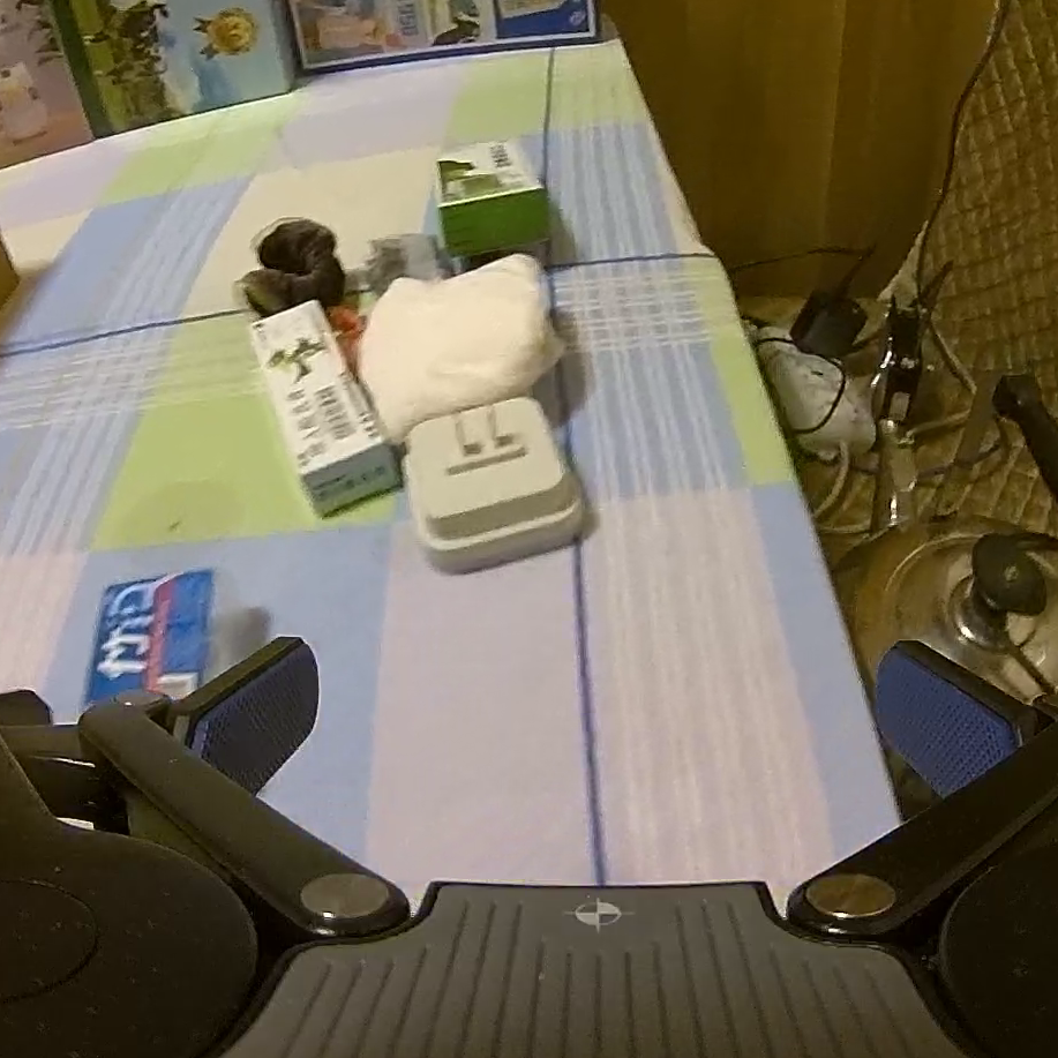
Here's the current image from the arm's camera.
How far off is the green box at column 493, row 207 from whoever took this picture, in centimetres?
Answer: 44.3 centimetres
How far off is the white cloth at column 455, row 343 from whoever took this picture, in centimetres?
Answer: 36.8 centimetres
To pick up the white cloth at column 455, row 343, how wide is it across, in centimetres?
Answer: 8.7 centimetres
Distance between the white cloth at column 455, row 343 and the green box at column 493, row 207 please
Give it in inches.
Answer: 4.4 inches
